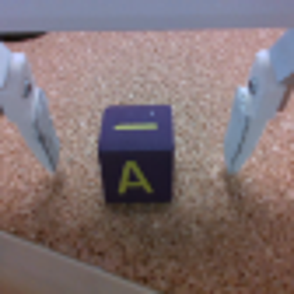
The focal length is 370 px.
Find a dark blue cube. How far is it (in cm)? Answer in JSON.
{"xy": [138, 152], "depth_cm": 16.2}
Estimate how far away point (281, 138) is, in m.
0.216
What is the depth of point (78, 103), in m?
0.250
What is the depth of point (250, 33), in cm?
32.0
